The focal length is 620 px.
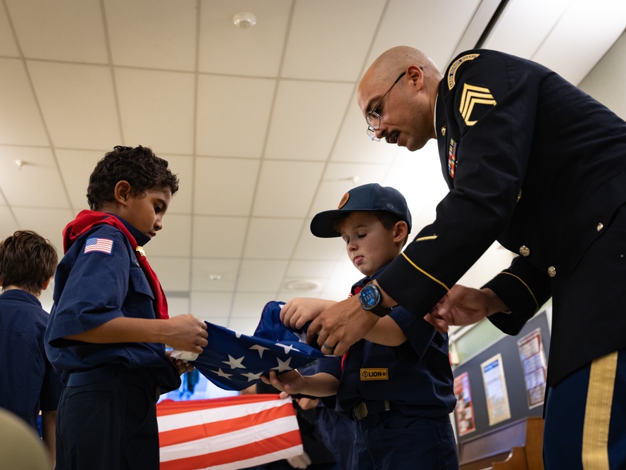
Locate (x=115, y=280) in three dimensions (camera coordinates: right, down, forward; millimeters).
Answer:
(-501, 115, 1568)

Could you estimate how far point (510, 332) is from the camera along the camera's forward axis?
1.59 m

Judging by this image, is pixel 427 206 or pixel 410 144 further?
pixel 427 206

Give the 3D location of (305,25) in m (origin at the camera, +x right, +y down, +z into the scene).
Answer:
(-0.05, -1.35, 3.98)

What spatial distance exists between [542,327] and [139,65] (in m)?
4.32

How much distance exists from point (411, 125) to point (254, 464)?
83.4 inches

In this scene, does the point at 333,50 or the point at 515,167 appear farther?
the point at 333,50

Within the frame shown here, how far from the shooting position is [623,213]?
115cm

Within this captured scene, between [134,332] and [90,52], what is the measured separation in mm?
3229

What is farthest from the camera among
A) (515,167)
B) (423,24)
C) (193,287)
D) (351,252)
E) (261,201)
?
(193,287)

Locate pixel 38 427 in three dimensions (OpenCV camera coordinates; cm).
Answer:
(-109, 76, 245)

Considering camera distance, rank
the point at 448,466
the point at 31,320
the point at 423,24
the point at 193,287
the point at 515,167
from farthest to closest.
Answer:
the point at 193,287 → the point at 423,24 → the point at 31,320 → the point at 448,466 → the point at 515,167

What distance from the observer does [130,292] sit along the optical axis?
1.71 meters

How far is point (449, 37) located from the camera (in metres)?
4.15

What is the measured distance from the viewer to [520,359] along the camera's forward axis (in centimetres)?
636

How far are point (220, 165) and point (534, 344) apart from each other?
11.4 feet

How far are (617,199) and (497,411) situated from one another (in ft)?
20.2

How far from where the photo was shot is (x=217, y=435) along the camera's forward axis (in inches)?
128

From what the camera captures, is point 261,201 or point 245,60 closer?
point 245,60

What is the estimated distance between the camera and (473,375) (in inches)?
302

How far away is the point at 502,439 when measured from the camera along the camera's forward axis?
5.66 metres

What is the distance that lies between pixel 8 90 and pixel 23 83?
0.54 feet

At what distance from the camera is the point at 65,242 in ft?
5.79
